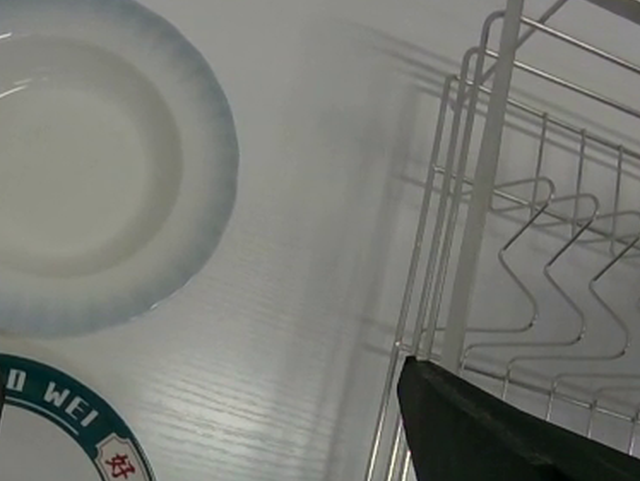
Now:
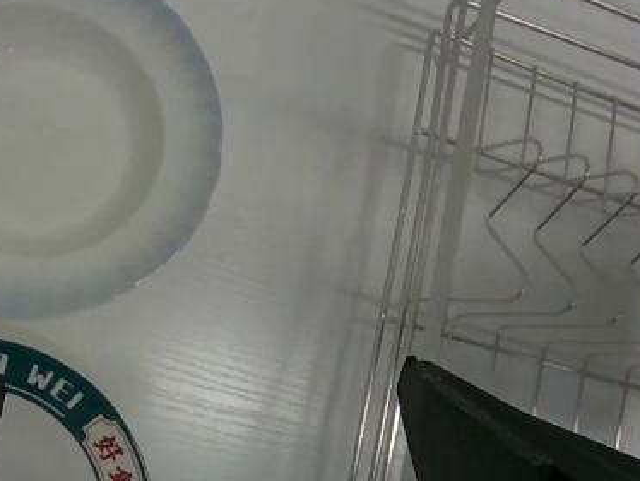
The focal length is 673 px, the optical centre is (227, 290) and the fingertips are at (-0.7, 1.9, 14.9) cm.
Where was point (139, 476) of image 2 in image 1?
out of view
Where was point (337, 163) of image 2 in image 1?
[350, 196]
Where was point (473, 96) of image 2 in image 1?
[491, 141]
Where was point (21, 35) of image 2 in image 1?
[49, 65]
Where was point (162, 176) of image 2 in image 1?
[179, 203]
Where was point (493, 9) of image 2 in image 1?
[511, 59]
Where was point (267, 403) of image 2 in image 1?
[275, 426]
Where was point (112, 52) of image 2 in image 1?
[134, 84]
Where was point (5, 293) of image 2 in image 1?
[27, 312]
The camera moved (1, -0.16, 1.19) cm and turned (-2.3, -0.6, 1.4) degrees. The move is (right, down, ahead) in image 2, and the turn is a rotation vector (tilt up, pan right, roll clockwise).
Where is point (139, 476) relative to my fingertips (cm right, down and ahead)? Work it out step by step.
In image 1: out of view, so can't triangulate
Depth by eye ≈ 32.1 cm
Right of the camera = (x - centre x) × depth / focal length = (139 - 227) × 32.1 / 673 = -4.2 cm
Down from the camera = (y - centre y) × depth / focal length = (476 - 290) × 32.1 / 673 = 8.9 cm
From the fingertips = (right, down, depth) - fingertips = (-4.2, 8.9, 32.1) - (-0.7, 1.9, 14.9) = (-3.5, 7.0, 17.2) cm
Between the fingers? no
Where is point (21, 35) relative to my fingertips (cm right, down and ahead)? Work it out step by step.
In image 1: (49, 65)
Lens distortion: small
With the camera's turn undone = (49, 65) rotated by (2.3, 0.6, -1.4) degrees = (48, 40)
Shift in x = 48 - 21 = 27 px
Pixels from centre = 48 - 227 = -179 px
Depth = (focal length × move right - pixels from centre × move ahead) / shift = (673 × 1 - (-179) × 1.19) / 27 = (673 - (-213.01)) / 27 = 886.01 / 27 = 32.8 cm
Right of the camera ≈ -10.1 cm
Down from the camera ≈ -12.6 cm
From the fingertips = (right, down, depth) - fingertips = (-10.1, -12.6, 32.8) - (-0.7, 1.9, 14.9) = (-9.4, -14.5, 17.9) cm
Between the fingers? no
